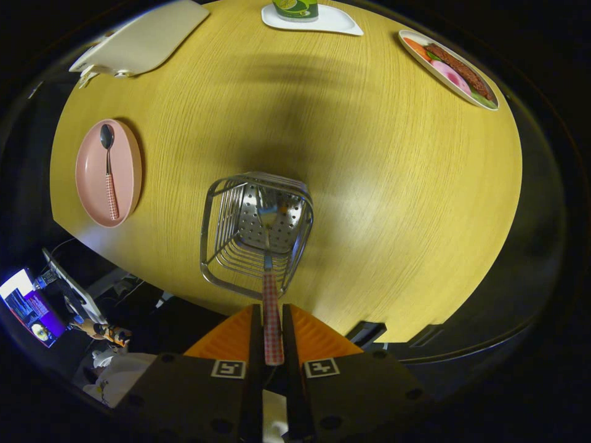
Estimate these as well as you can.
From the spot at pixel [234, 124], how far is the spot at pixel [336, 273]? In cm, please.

Somewhere around 24.4 cm.

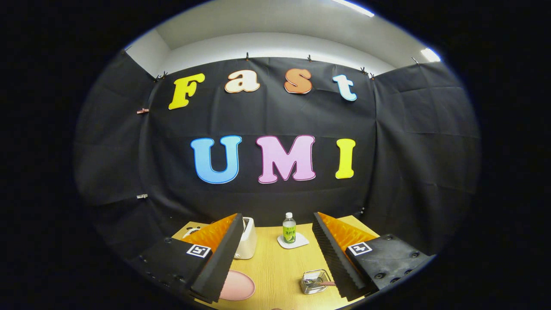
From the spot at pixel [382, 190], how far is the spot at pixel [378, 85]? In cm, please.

Somewhere around 99.7 cm.

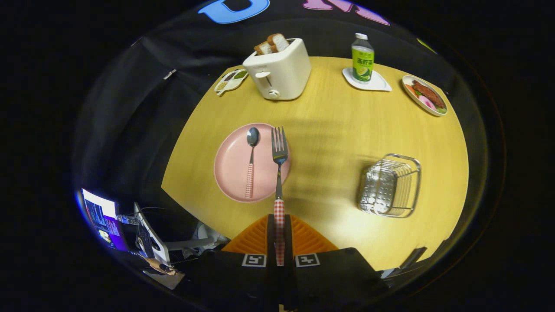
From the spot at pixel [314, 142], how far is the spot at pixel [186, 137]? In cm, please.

Somewhere around 50.0 cm.

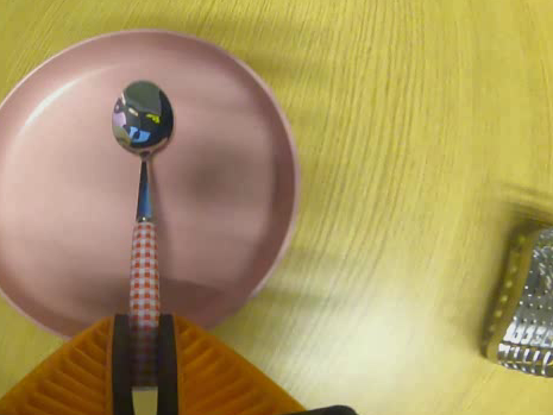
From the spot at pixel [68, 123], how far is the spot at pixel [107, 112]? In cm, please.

Somewhere around 2.8 cm.

